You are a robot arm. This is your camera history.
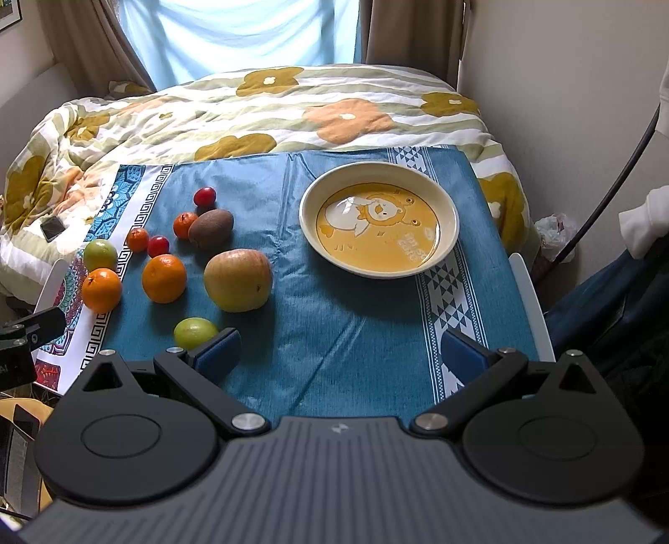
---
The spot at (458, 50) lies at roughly 118.8 cm from the camera.
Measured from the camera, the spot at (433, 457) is 4.6 cm away.
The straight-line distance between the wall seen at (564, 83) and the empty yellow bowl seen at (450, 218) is 75.2 cm.
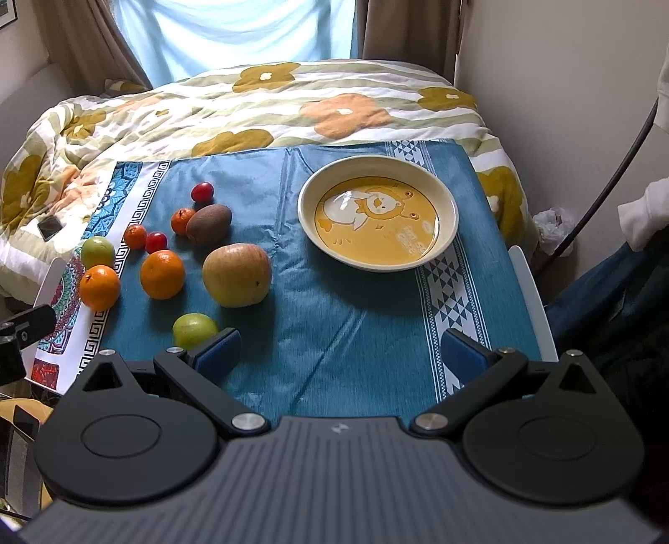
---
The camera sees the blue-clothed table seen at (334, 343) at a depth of 30.3 cm.
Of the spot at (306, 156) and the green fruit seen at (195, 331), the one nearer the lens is the green fruit seen at (195, 331).
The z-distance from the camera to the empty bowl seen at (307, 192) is 39.3 cm.
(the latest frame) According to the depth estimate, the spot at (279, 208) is 41.6 cm from the camera.
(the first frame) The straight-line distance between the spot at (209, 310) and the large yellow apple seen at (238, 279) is 7.5 cm.
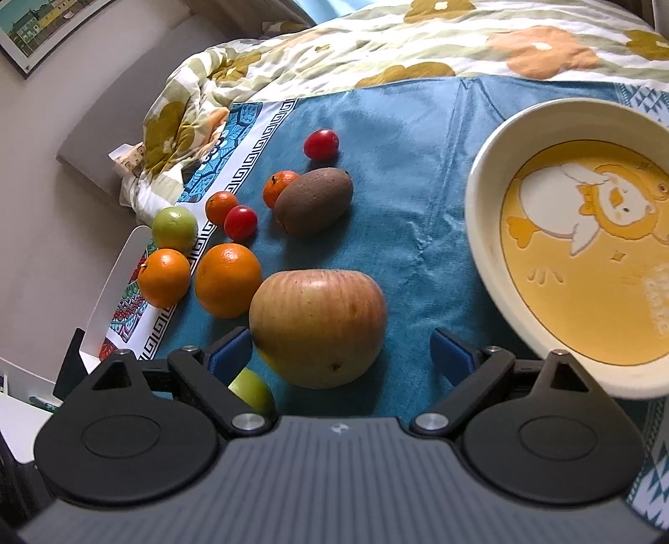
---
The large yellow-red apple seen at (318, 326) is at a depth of 13.4 cm.
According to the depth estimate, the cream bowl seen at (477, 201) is 16.0 cm from the camera.
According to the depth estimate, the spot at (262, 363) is 20.6 cm from the camera.
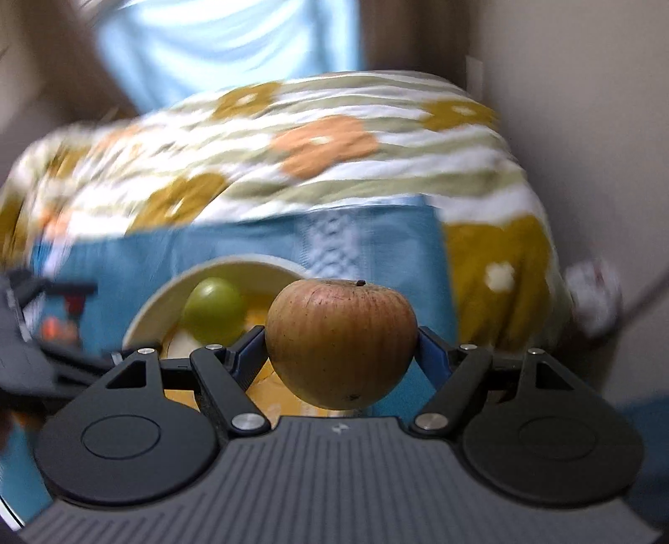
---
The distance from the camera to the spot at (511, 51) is 73.5 cm.
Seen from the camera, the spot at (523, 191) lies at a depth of 52.6 cm.
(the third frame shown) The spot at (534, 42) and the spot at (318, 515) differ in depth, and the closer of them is the spot at (318, 515).
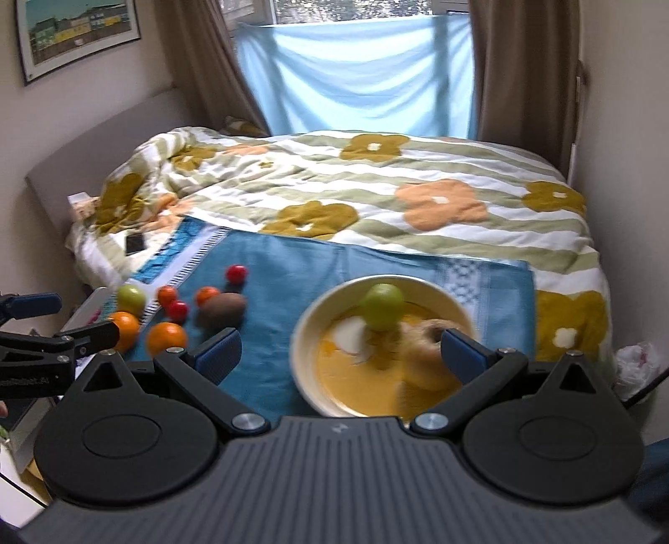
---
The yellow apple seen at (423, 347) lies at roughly 26.9 cm from the camera.
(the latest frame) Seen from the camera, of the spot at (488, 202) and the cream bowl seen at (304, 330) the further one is the spot at (488, 202).
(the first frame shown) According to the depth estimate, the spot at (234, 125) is 94.0 cm from the camera.
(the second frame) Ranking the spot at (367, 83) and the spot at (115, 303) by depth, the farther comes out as the spot at (367, 83).
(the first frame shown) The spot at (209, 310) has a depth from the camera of 33.1 cm.
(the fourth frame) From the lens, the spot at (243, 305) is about 23.2 cm away.
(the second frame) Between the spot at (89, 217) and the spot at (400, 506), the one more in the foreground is the spot at (400, 506).
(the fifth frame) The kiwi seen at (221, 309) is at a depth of 37.7 cm.
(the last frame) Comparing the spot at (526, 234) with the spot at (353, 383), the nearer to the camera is the spot at (353, 383).
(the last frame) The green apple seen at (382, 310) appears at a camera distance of 33.5 cm.
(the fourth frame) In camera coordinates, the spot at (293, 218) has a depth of 32.6 cm.
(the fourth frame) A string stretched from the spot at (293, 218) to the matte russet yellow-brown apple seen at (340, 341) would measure 23.7 cm.
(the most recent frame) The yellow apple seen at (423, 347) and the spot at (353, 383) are 9.0 cm apart.
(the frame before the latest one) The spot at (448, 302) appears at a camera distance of 24.0 cm.
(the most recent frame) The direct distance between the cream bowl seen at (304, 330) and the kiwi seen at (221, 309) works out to 11.9 cm.
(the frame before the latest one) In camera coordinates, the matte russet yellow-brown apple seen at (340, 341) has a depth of 10.5 cm.
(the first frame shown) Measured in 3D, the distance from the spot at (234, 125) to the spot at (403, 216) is 78.6 cm.
